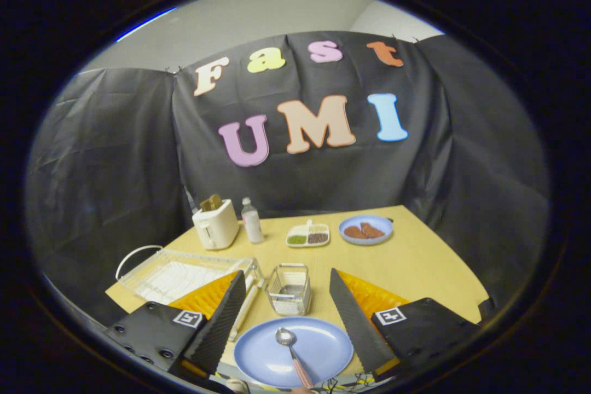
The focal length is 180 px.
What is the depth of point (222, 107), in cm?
89.3
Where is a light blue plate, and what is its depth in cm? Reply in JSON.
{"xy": [378, 222], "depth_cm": 63.3}
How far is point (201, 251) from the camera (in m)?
0.668
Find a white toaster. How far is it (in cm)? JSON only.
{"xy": [215, 222], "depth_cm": 63.9}
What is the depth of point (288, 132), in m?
0.872
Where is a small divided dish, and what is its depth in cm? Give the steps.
Location: (310, 234)
Edges: (288, 233), (329, 233)
Size in the image = 329 - 288 = 41 px
Real size ≈ 15.7 cm
Distance from the camera = focal length · real size / size in the image = 180 · 15.7 / 41 = 68.9 cm
